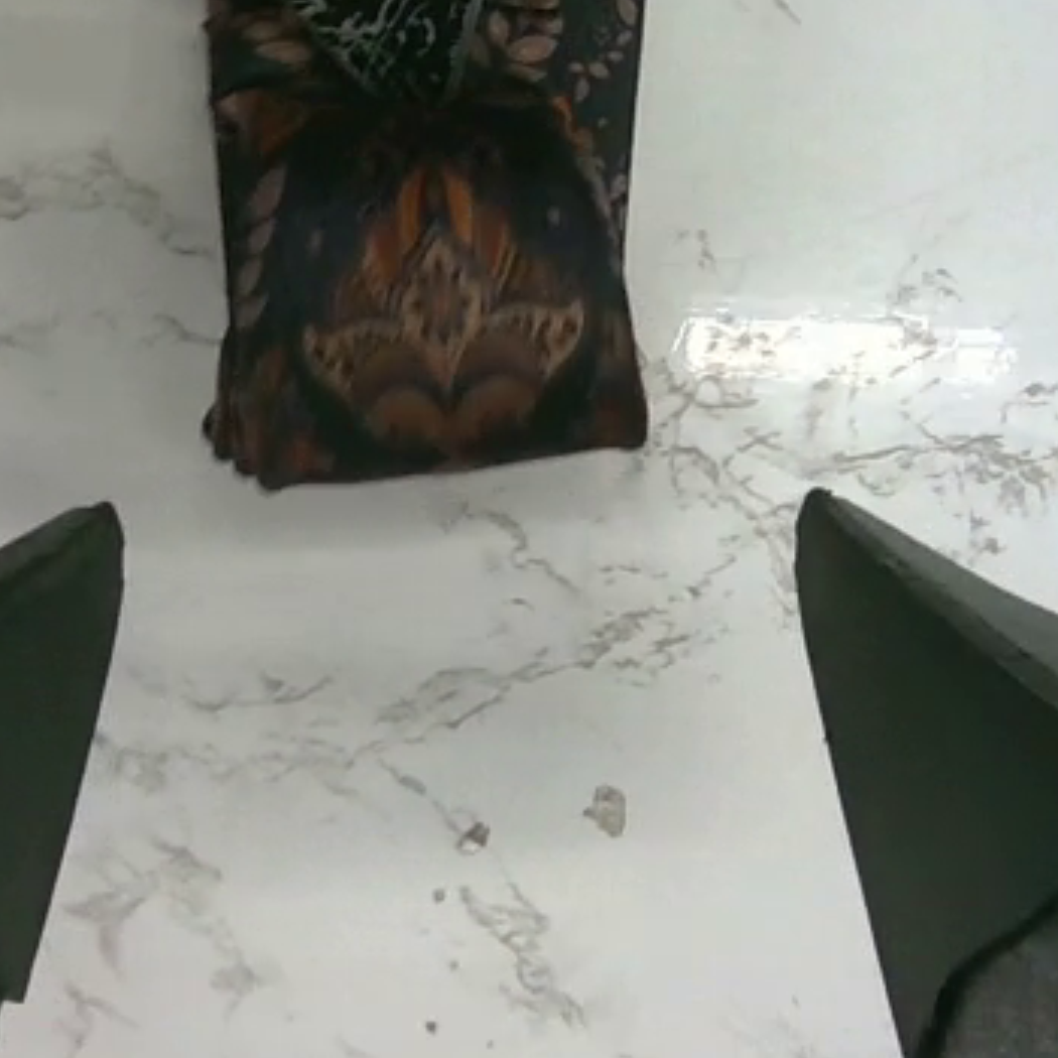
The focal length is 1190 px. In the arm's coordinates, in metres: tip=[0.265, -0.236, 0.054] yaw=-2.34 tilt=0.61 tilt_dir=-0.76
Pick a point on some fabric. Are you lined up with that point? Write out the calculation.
Fabric: at (427, 252)
Going straight down, the gripper lands at: (460, 418)
Error right in the image ≈ -0.003 m
Error up in the image ≈ 0.035 m
Image right, in the arm's axes = (cos(yaw), sin(yaw)) = (cos(-2.34), sin(-2.34)) = (-0.696, -0.718)
Image up, in the arm's axes = (-sin(yaw), cos(yaw)) = (0.718, -0.696)
Move = error right × image right + error up × image up = -0.003 × (-0.696, -0.718) + 0.035 × (0.718, -0.696) = (0.027, -0.022) m
New position = tip + move = (0.265, -0.236) + (0.027, -0.022) = (0.292, -0.258) m
Length of the move = √(0.027² + (-0.022)²) = 0.035 m
Lined up (within 0.02 m)? 0.035 ≥ 0.02, so no
